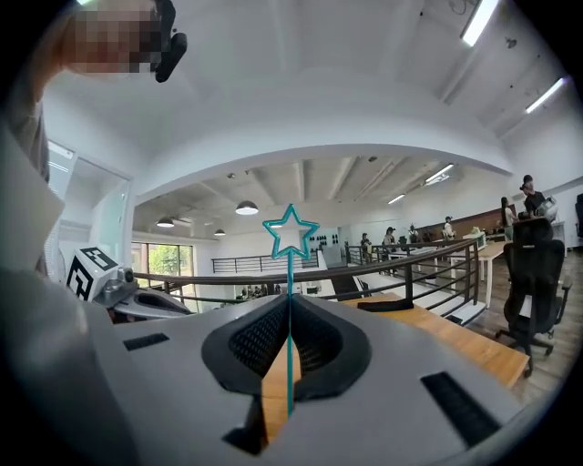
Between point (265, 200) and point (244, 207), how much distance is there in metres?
3.278

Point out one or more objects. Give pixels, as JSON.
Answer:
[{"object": "stick", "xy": [290, 364]}]

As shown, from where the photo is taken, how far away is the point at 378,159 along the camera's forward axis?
140.29 inches

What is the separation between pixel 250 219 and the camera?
22.616 feet

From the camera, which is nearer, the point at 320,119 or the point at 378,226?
the point at 320,119

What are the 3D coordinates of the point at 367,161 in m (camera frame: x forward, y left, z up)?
(3.727, -2.338, 2.121)

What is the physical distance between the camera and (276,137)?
4.176 ft

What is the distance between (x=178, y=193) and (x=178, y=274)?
3977mm

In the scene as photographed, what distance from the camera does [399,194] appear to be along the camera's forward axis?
5612 mm

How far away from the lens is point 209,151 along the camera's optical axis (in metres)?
1.352

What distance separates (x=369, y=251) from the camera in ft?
14.976

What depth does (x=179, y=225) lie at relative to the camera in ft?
14.194

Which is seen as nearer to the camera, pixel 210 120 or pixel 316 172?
pixel 210 120

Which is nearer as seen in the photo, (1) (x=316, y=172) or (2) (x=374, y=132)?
(2) (x=374, y=132)

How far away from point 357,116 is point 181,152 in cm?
227.0

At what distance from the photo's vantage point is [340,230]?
22.439 feet

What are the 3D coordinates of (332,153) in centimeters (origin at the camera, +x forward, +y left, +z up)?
(133.2, -43.2, 81.6)

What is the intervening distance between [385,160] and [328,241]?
175.61 inches
